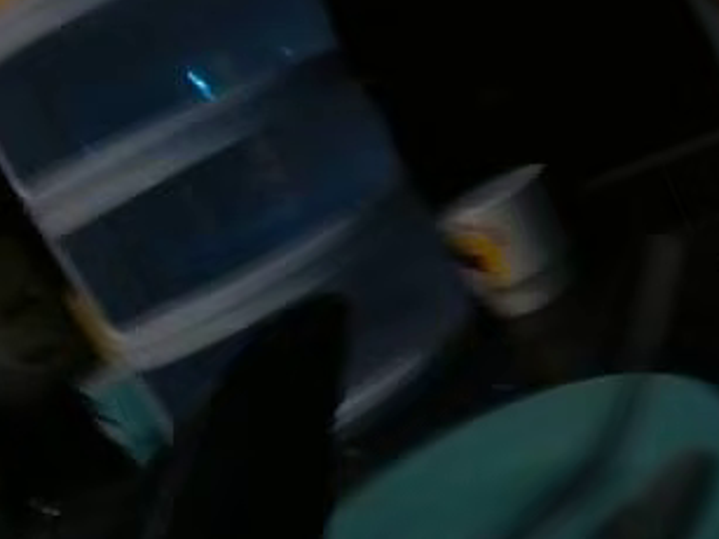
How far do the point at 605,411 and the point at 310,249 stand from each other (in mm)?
244

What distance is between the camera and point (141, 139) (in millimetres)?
558

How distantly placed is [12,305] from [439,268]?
0.40m

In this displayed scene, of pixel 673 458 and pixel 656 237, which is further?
pixel 656 237

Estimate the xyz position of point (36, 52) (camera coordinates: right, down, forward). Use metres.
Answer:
(-0.181, -0.124, 0.555)

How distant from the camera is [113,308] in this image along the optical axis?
60.2 cm

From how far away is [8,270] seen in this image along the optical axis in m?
0.84

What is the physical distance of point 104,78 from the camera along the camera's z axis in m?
0.56

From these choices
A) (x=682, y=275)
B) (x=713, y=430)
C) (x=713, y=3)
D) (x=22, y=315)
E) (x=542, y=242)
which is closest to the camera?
(x=713, y=430)

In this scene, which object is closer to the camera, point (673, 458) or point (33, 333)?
point (673, 458)

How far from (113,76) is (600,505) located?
14.78 inches

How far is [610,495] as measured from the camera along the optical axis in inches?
13.25

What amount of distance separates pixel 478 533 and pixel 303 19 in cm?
35.1

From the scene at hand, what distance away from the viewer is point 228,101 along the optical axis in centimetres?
56.2

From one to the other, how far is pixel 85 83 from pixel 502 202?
258 millimetres

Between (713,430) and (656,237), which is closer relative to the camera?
(713,430)

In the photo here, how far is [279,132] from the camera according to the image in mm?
578

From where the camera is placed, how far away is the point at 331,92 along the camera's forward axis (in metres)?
0.60

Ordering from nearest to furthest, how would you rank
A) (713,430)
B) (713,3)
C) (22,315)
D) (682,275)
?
(713,430) < (713,3) < (682,275) < (22,315)

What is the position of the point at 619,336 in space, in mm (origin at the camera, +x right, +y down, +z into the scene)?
(140, 36, 498)

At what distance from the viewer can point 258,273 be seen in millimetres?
577

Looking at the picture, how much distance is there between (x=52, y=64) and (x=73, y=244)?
0.11 meters

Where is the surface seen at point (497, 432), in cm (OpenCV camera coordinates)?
(6.5, 7.6, 44.2)
